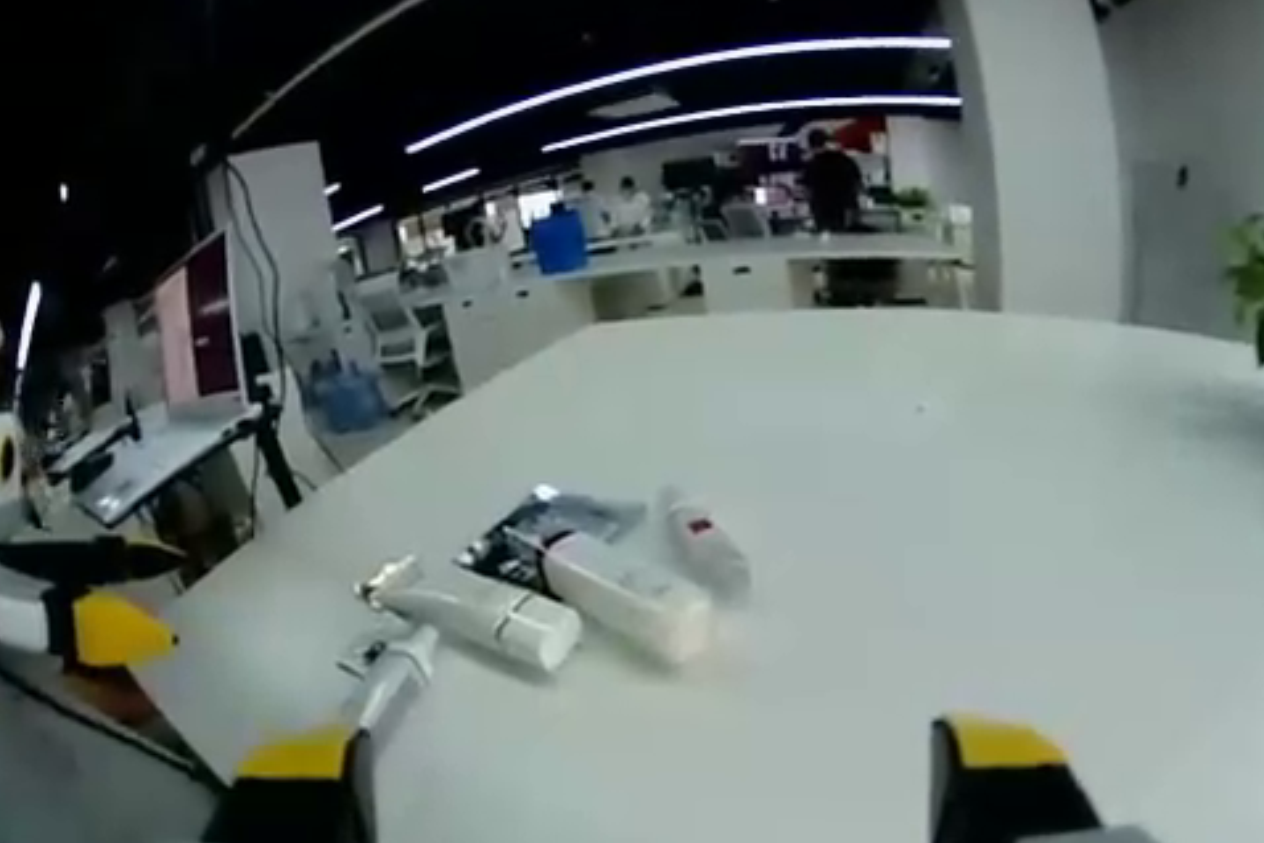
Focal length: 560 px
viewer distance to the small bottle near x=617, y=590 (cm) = 31.7
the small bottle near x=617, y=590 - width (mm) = 44
